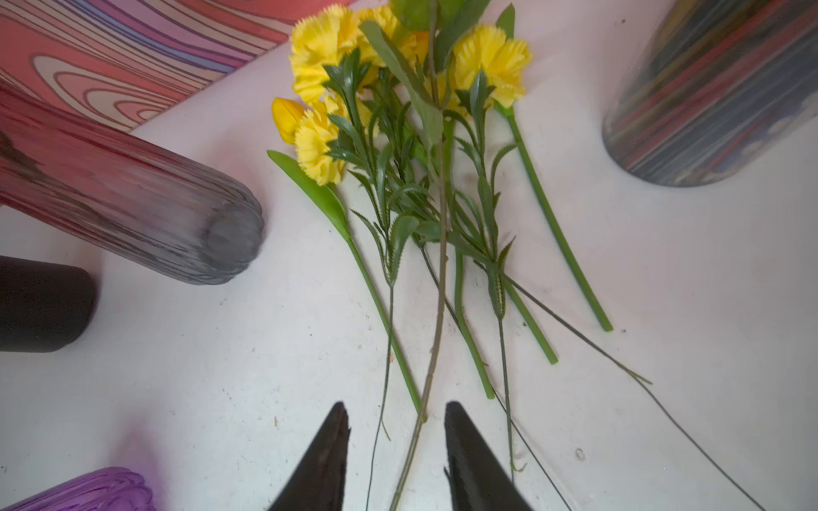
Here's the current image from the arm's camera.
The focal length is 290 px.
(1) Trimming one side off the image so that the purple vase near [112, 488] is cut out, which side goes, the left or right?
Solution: left
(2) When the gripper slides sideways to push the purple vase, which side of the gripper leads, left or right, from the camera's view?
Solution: left
